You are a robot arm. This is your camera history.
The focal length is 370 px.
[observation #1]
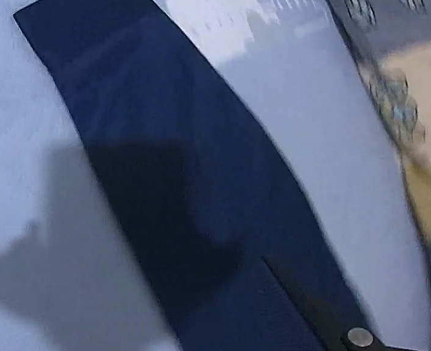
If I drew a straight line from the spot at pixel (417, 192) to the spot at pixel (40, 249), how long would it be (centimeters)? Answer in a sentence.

They're about 47 cm apart.

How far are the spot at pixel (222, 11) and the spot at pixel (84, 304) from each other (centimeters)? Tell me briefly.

Best guess: 29 cm.

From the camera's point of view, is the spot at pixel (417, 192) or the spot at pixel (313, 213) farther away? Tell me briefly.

Looks like the spot at pixel (417, 192).

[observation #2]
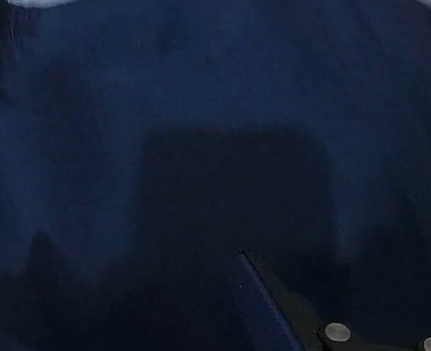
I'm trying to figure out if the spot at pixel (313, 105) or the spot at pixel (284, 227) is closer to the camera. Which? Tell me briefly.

Going with the spot at pixel (284, 227).

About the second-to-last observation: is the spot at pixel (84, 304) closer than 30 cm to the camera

Yes.

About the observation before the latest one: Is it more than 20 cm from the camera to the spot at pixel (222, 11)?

Yes.

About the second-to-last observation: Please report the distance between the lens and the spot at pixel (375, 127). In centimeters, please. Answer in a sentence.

I'd say 46 cm.

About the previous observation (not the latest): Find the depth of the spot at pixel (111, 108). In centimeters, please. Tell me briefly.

25 cm, roughly.

